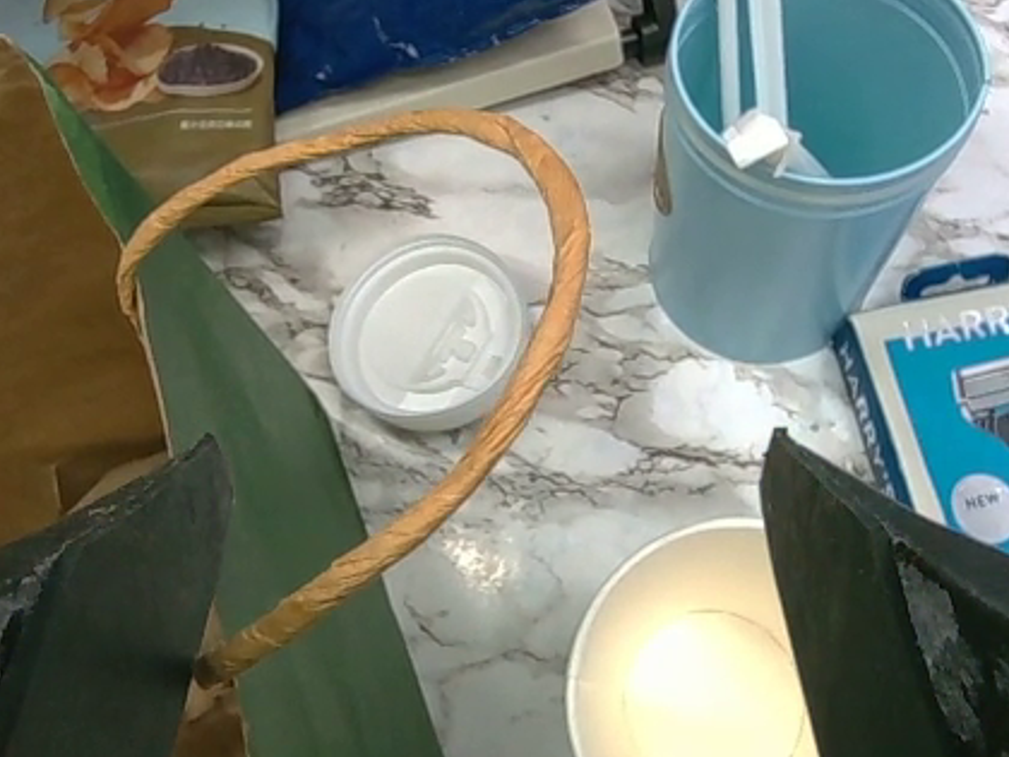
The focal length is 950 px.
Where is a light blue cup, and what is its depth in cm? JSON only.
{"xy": [767, 258], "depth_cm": 35.3}
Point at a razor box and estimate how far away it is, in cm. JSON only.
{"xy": [1007, 414], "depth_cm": 39.7}
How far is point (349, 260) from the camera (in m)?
0.480
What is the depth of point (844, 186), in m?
0.302
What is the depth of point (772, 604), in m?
0.306
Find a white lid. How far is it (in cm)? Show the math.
Location: (424, 342)
Endpoints: (383, 419), (471, 243)
Size in pixels = √((471 − 383)² + (419 − 243)²) = 197 px
Physical size ≈ 9.3 cm
Depth = focal length × physical size ÷ size in pixels = 950 × 9.3 ÷ 197 = 44.8 cm
